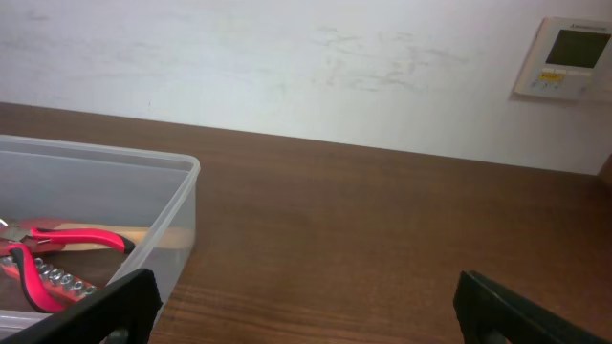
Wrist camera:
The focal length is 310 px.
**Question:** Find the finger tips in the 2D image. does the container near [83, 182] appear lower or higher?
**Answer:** higher

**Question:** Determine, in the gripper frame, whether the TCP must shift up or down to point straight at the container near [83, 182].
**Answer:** down

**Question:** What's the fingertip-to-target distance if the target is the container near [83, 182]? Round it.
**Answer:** 0.32 m

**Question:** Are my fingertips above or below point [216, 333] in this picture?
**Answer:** above

